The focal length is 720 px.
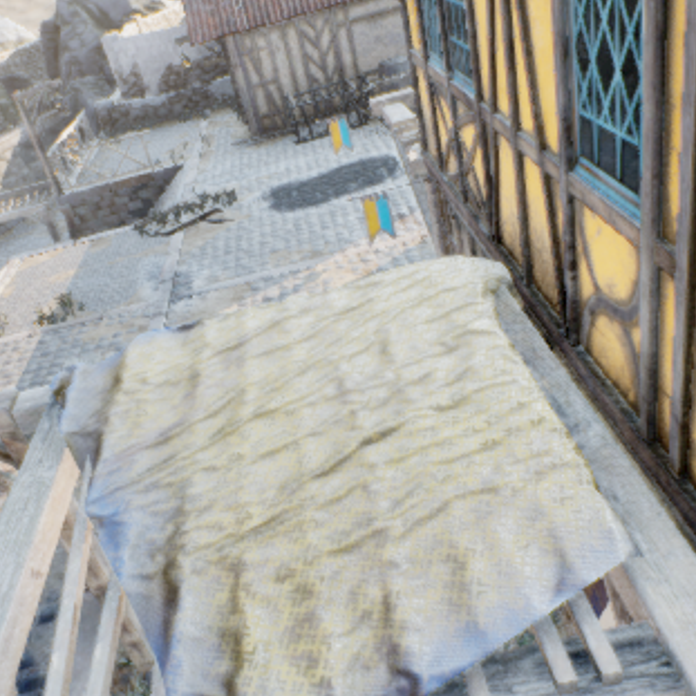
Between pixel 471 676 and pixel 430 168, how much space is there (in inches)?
203

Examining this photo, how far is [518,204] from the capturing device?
4.19 metres

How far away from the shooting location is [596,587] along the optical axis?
142 inches

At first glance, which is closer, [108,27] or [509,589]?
[509,589]

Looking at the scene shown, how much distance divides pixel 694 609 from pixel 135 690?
4.96m

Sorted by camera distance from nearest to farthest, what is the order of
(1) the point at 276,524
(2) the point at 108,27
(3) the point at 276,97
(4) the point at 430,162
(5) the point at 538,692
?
(5) the point at 538,692
(1) the point at 276,524
(4) the point at 430,162
(3) the point at 276,97
(2) the point at 108,27

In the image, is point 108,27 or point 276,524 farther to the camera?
point 108,27

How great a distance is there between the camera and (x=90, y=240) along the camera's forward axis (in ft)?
55.3

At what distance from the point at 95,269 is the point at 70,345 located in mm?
3466

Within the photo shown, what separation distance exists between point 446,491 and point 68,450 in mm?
2297

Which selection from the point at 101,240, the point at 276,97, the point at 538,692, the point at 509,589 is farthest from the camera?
the point at 276,97

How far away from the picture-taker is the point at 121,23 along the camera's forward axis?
33.7 m

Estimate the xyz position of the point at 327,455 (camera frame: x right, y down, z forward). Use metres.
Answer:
(-0.11, 0.52, 3.40)

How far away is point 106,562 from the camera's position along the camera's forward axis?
5694mm

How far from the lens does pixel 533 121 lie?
3.60 metres

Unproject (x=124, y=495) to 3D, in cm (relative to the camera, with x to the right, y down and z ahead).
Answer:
(-111, 73, 343)

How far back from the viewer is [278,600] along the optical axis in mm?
2741

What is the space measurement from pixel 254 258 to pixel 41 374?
449cm

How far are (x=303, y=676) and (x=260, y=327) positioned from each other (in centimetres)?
255

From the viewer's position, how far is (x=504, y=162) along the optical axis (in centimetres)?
439

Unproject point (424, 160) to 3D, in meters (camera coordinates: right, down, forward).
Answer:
(0.71, -1.80, 7.02)

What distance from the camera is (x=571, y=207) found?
11.1 ft

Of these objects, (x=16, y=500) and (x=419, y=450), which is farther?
(x=16, y=500)
